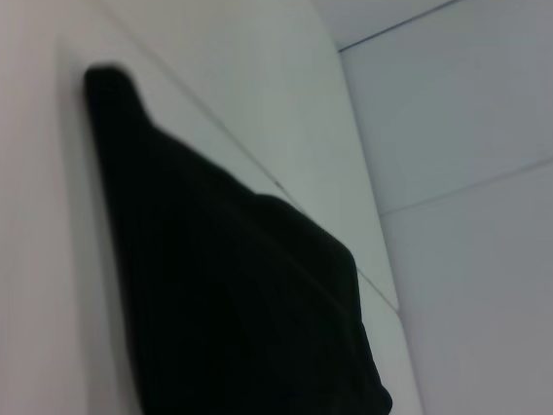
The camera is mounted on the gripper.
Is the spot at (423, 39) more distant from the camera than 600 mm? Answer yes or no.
Yes.

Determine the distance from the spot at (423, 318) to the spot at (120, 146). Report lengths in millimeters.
Roughly 732 mm.

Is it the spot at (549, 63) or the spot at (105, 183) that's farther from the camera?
Looks like the spot at (549, 63).

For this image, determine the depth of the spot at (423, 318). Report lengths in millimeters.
The camera is 933 mm from the spot at (423, 318).

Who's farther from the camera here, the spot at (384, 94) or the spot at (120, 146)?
The spot at (384, 94) is the farther one.

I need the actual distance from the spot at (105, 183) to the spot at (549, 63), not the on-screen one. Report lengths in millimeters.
Approximately 912 mm.

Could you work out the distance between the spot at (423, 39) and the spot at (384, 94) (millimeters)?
128 mm

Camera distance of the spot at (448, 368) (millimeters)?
About 888 mm.

